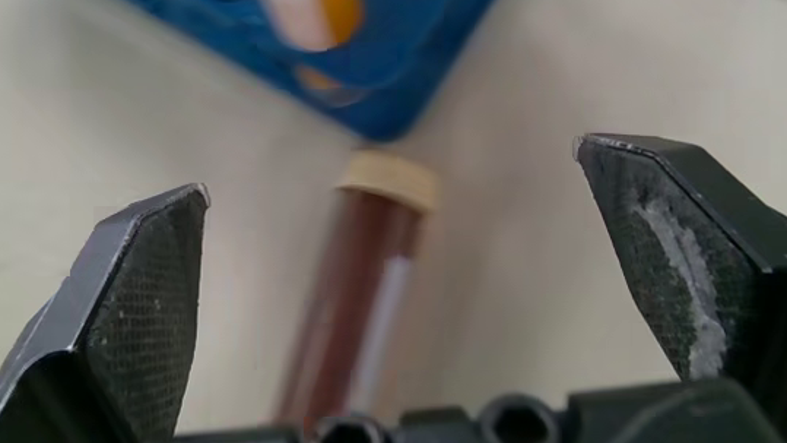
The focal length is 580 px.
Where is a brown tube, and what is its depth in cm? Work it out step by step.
Position in the image: (358, 293)
Edges: (314, 281), (399, 306)
Size in pixels = sqrt((399 - 314)**2 + (306 - 281)**2) = 89 px
Real size ~ 2.9 cm
Distance = focal length * real size / size in pixels = 580 * 2.9 / 89 = 18.9 cm
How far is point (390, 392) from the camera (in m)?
0.177
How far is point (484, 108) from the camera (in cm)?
21.4
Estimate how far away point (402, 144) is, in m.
0.211
